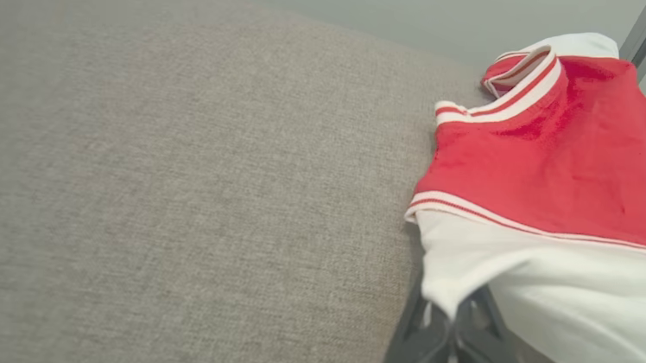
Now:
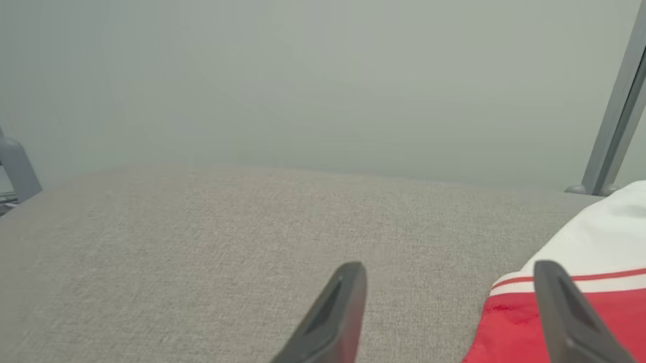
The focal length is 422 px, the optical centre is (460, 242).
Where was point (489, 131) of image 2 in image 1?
[501, 28]
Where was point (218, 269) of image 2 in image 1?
[175, 80]
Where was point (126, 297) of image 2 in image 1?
[40, 88]
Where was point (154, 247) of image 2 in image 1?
[86, 40]
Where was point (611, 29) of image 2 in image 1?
out of view
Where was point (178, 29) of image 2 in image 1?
out of view
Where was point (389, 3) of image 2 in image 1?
out of view
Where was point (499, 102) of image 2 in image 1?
out of view
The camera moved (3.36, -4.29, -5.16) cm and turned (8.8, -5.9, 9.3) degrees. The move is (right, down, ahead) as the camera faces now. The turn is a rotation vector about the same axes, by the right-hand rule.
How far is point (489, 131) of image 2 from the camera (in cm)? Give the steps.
Match in image 1: (501, 28)
Lens distortion: small
With the camera's turn undone = (501, 28) rotated by (-8.8, 5.9, -9.3) degrees = (513, 95)
Parallax in y = 95 - 131 = -36 px
Pixels from centre = 95 - 242 = -147 px
Depth = (focal length * move down - pixels from centre * move ahead) / parallax = (422 * (-4.29) - (-147) * (-5.16)) / (-36) = (-1810.38 - 758.52) / (-36) = -2568.9 / (-36) = 71.4 cm
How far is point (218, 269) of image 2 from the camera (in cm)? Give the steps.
Match in image 1: (175, 80)
Lens distortion: too large to triangulate
Estimated depth ≈ 27.8 cm
